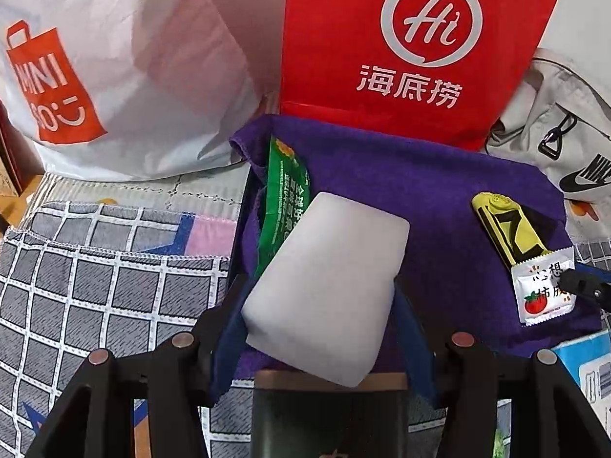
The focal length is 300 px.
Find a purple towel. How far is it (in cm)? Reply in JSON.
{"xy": [424, 198], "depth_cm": 28.2}
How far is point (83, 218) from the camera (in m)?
0.21
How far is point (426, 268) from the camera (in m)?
0.24
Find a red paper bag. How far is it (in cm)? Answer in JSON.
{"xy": [414, 12], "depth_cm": 18.6}
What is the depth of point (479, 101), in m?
0.25
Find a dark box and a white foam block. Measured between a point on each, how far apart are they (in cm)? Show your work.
Dark box: pixel (326, 442), depth: about 10.8 cm
White foam block: pixel (326, 286), depth: about 10.9 cm
Offset in the image plane: about 8.0 cm
Depth offset = 10.9 - 10.8 = 0.1 cm
Distance = sqrt(offset in the image plane^2 + depth offset^2) = sqrt(8.0^2 + 0.1^2) = 8.0 cm
